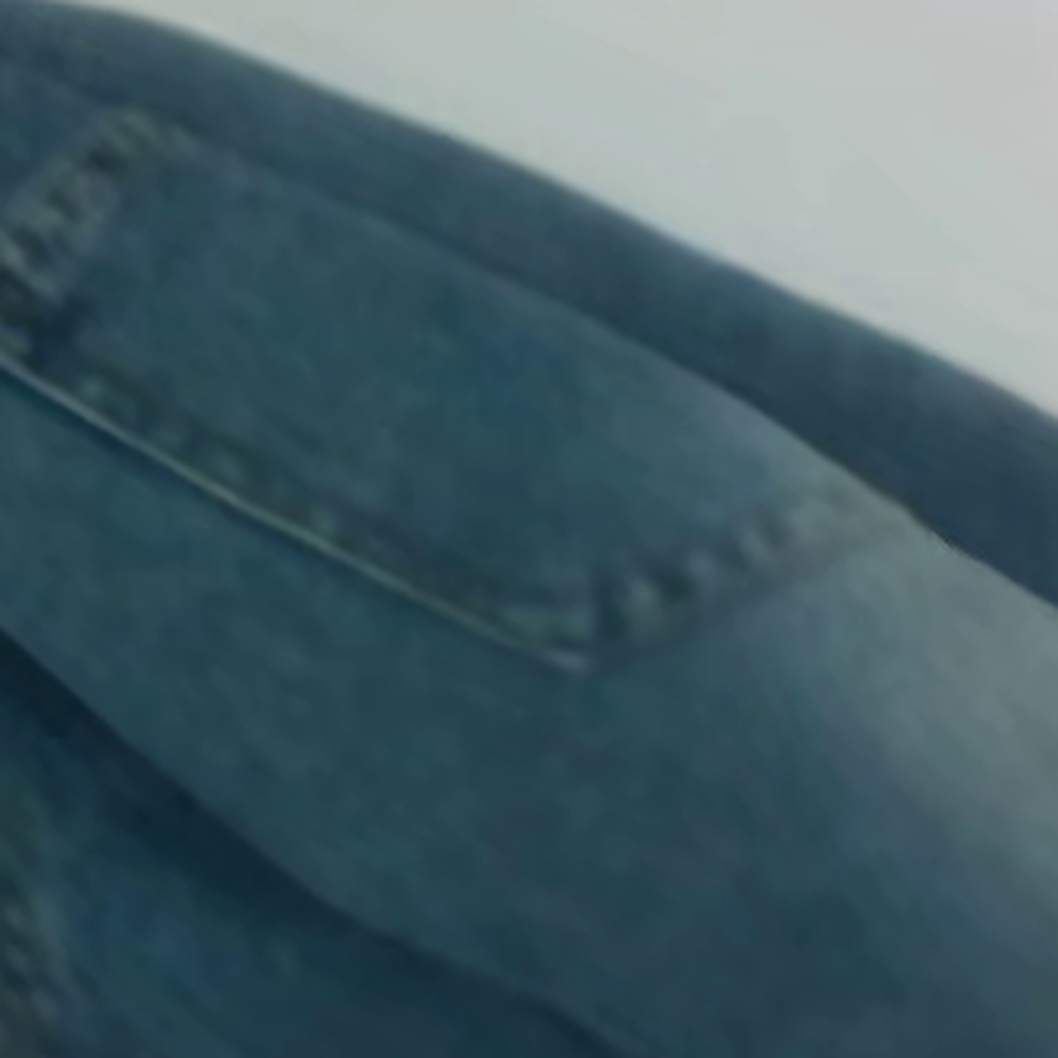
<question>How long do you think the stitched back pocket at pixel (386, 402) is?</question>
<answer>approximately 136 mm</answer>
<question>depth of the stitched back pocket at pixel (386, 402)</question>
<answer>approximately 313 mm</answer>
